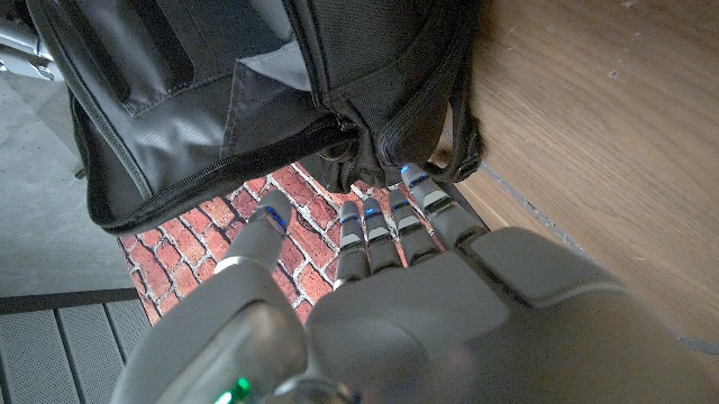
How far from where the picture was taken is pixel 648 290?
0.25 m

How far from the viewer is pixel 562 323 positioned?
0.164ft

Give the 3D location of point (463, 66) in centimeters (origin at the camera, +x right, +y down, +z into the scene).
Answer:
(10.1, -12.0, 23.0)

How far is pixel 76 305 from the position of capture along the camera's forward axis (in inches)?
49.97

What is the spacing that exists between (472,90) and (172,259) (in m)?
0.87

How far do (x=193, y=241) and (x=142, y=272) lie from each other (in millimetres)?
196

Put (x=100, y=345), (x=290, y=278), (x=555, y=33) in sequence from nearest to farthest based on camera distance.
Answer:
(x=555, y=33)
(x=290, y=278)
(x=100, y=345)

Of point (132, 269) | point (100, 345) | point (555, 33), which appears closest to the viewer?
point (555, 33)

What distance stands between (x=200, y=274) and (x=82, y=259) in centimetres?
102.2

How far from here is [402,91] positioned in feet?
0.53

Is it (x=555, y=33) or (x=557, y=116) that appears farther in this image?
(x=557, y=116)

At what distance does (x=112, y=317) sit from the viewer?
4.440ft

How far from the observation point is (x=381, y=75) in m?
0.15

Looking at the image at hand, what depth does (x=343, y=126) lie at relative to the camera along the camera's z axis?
24.3 cm

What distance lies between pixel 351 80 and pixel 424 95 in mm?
53

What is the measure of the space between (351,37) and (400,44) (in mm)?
28

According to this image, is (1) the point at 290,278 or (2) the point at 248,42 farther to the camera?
(1) the point at 290,278

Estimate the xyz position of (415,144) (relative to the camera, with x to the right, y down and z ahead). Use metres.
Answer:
(0.052, -0.050, 0.213)

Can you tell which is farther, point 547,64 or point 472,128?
point 472,128

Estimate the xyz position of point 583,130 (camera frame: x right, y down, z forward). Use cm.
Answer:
(17.7, -5.5, 19.3)

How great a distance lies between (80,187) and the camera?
1002mm

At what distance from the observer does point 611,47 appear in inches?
5.66

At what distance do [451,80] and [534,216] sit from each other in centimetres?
24.4
